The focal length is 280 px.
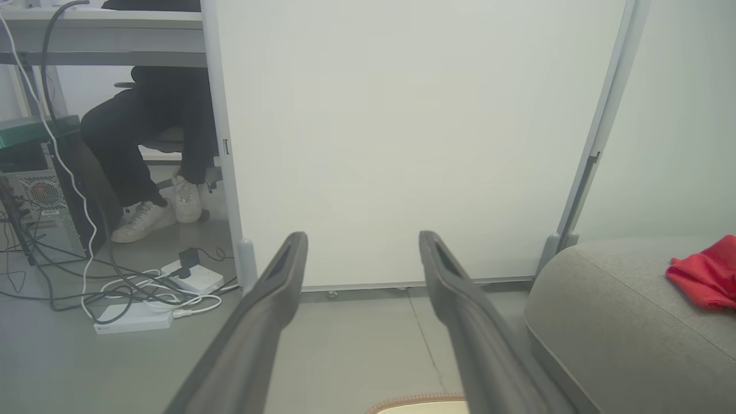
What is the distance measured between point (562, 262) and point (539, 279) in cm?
7.5

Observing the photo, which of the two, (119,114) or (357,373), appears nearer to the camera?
(357,373)

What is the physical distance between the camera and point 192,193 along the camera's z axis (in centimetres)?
133.1

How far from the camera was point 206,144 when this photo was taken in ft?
3.999

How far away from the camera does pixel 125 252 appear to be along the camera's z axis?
3.722ft

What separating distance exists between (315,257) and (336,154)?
0.999 ft

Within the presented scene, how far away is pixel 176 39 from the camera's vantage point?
2.119 feet

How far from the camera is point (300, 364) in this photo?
699 millimetres

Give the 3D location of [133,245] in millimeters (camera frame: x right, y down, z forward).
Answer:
(-1029, 113, 1188)

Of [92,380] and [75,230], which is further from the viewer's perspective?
[75,230]

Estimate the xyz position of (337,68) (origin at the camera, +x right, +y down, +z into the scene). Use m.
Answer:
(-0.072, -0.340, 0.627)

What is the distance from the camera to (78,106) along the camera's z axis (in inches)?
87.59

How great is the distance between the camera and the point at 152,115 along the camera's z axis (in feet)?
3.842

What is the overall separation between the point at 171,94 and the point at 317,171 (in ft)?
3.084

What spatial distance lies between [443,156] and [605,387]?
590 mm

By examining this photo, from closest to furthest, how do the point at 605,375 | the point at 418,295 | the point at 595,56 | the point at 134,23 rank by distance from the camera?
the point at 605,375, the point at 134,23, the point at 595,56, the point at 418,295

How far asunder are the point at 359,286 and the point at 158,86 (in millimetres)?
1185

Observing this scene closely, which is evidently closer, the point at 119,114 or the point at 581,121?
the point at 581,121

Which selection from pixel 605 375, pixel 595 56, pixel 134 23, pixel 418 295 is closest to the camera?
pixel 605 375

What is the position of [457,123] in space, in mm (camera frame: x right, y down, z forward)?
(228, -247, 721)

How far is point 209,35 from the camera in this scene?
0.563 m

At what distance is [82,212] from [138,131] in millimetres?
390

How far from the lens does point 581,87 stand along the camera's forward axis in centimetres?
72.7
